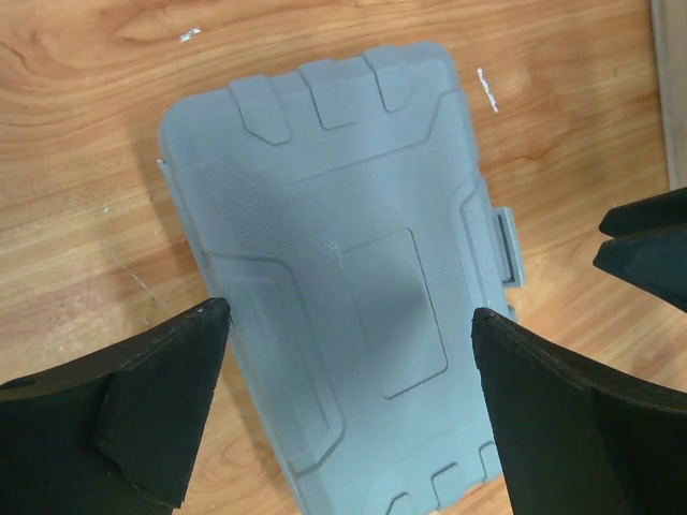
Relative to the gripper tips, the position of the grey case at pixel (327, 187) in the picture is higher.
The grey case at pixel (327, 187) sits 1.8 inches from the gripper's fingertips.
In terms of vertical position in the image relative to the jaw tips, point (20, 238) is further up.
